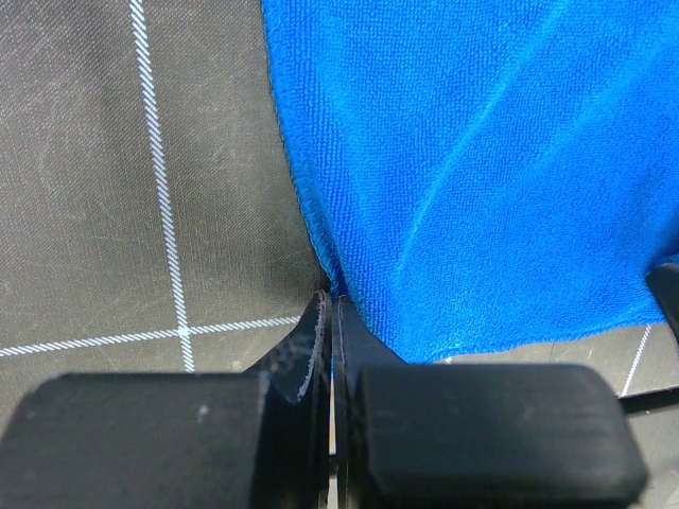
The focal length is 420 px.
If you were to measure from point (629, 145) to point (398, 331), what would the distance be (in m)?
0.11

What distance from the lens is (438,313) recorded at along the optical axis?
16.4 centimetres

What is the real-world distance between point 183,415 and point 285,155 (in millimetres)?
107

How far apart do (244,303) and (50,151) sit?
7.3 centimetres

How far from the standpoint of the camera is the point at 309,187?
0.13 metres

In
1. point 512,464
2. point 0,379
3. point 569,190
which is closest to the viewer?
point 512,464

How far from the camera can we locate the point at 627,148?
0.15 meters

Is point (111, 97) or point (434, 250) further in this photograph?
point (434, 250)

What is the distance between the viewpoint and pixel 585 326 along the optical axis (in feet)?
0.60

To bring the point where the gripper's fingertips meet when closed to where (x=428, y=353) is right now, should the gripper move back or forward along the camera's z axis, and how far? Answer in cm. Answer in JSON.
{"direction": "forward", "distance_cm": 2.0}

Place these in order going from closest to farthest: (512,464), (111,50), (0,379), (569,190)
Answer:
(512,464), (111,50), (0,379), (569,190)

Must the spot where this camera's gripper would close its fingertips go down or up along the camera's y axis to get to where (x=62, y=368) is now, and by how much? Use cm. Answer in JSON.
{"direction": "down", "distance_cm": 2.0}

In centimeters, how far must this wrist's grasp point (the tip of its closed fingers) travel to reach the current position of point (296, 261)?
2.1

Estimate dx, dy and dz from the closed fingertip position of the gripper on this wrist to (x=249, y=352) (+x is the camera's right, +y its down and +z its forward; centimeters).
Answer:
(-3.0, 1.7, 0.5)

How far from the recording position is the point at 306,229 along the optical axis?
14.1 cm

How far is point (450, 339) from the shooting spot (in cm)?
17.0

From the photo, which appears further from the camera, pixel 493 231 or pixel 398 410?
pixel 493 231

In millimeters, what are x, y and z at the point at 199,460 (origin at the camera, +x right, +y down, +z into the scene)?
(-10, 15, 30)

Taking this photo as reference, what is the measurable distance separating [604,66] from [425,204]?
7.6 centimetres

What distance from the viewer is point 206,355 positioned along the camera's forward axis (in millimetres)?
151

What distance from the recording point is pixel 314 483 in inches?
2.91

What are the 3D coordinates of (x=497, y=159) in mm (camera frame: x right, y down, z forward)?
(55, -34, 145)

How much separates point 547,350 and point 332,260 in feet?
0.39

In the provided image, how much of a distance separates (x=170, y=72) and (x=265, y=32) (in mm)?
29

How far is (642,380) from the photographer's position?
0.716ft

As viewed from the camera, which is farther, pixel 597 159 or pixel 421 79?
pixel 597 159

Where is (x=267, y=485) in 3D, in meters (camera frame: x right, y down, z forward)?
(-0.007, 0.022, 0.040)
